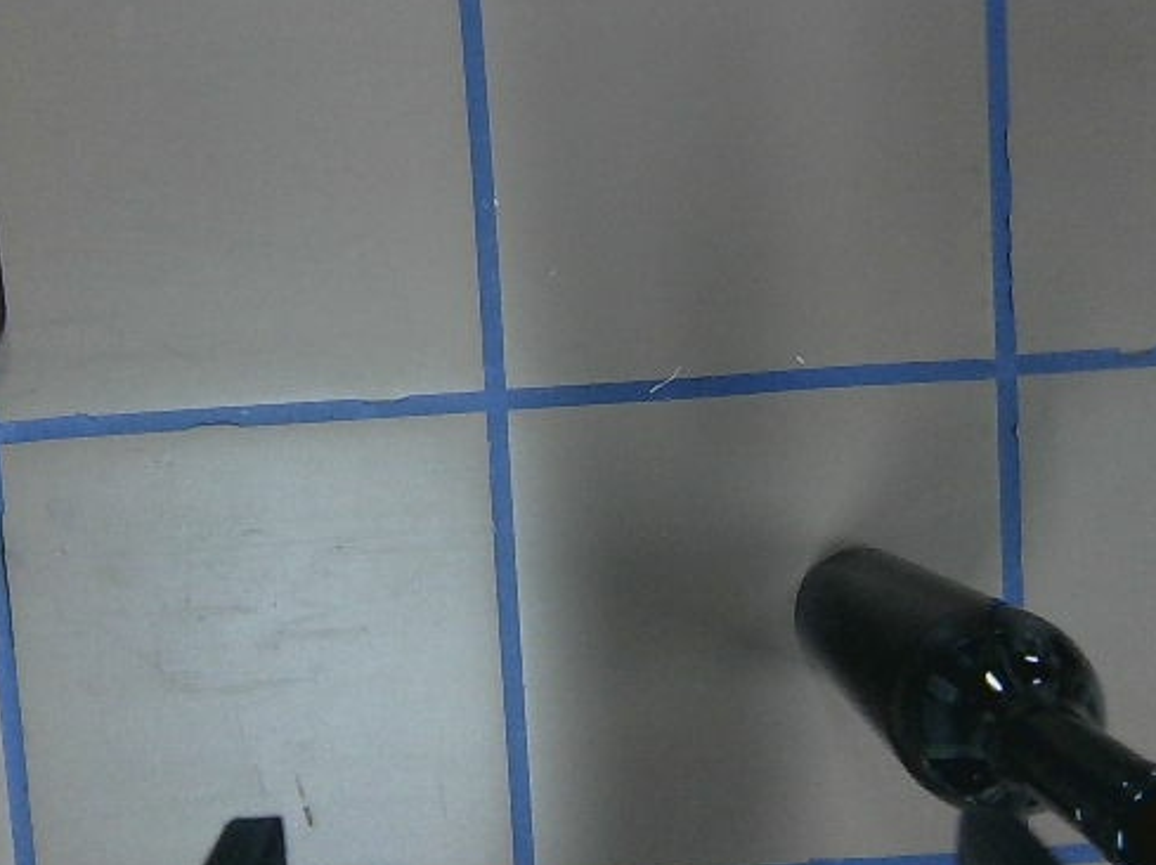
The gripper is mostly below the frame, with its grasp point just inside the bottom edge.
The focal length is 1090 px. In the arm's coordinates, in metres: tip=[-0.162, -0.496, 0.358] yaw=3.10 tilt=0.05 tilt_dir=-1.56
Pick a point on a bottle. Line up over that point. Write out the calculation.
Bottle: at (982, 696)
Going straight down, the gripper lands at: (558, 526)
Offset right in the picture ≈ 0.131 m
Offset up in the picture ≈ -0.035 m
Picture right, in the arm's axes = (cos(yaw), sin(yaw)) = (cos(3.10), sin(3.10)) = (-0.999, 0.042)
Picture up, in the arm's axes = (-sin(yaw), cos(yaw)) = (-0.042, -0.999)
Move = offset right * picture right + offset up * picture up = 0.131 * (-0.999, 0.042) + (-0.035) * (-0.042, -0.999) = (-0.129, 0.040) m
Target = tip + move = (-0.162, -0.496) + (-0.129, 0.040) = (-0.291, -0.456) m
Distance to move = sqrt((-0.129)^2 + 0.040^2) = 0.135 m
Lined up already (within 0.02 m)? 0.135 >= 0.02, so no
